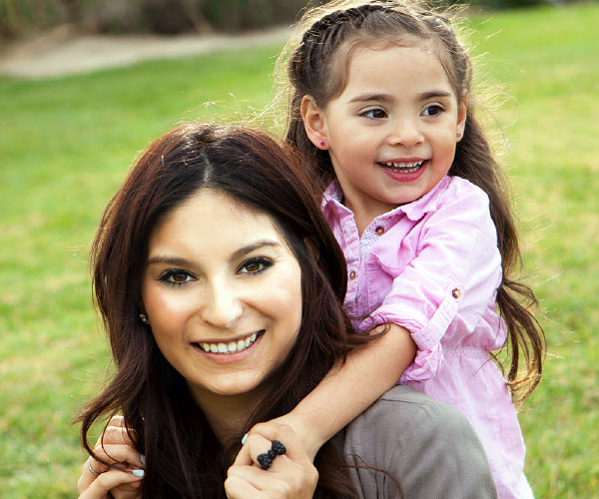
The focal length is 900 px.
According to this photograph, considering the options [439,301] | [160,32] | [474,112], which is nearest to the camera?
[439,301]

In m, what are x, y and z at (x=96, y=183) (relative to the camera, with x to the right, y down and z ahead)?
(-2.27, -0.74, 10.04)

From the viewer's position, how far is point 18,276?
736cm

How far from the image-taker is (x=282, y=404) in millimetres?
2316

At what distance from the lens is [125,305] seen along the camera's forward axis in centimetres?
236

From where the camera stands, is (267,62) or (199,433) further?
(267,62)

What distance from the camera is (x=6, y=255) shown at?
26.1 feet

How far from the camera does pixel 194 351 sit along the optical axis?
2217 mm

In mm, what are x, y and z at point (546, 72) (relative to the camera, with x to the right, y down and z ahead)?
(3866, -2773, 14031)

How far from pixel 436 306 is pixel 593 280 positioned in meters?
3.85

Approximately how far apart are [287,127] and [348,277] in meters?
0.70

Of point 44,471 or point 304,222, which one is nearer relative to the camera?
point 304,222

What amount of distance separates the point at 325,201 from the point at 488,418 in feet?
2.72

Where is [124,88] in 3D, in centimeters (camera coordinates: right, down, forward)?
(-297, -274, 1521)

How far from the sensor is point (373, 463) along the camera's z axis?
213 cm

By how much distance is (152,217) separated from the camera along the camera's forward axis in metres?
2.25

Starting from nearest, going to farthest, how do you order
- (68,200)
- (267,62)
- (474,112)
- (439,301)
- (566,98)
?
(439,301) < (474,112) < (68,200) < (566,98) < (267,62)

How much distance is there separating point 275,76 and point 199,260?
1.24 metres

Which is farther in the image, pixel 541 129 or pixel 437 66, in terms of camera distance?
pixel 541 129

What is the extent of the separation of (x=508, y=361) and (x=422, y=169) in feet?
3.31

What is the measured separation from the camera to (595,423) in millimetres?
4203

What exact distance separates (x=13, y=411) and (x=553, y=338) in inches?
120

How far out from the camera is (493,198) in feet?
9.55
